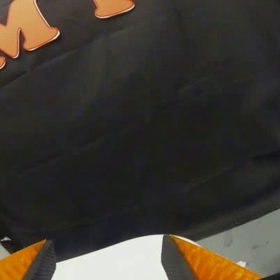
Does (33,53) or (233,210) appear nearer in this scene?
(33,53)

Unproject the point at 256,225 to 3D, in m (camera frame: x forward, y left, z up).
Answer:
(0.987, -0.645, -0.504)

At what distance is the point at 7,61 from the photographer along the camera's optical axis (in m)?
0.820

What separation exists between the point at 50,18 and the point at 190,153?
959 millimetres

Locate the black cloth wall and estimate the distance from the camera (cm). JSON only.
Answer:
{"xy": [142, 123], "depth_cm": 96.5}

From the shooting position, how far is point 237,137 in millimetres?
1017

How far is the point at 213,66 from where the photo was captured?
36.25 inches

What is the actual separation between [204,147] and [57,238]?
99.0 centimetres

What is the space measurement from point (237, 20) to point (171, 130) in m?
0.719

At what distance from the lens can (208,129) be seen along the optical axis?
39.29 inches

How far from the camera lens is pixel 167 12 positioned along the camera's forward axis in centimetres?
84.4

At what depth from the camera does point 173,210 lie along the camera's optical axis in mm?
1111

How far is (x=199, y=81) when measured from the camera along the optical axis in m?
0.937

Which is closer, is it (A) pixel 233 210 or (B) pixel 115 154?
(B) pixel 115 154

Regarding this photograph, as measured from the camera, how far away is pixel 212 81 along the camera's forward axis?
93.9 centimetres

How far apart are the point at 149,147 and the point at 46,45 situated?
2.283ft

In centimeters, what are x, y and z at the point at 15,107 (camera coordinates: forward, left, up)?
(88.2, 55.2, 17.7)
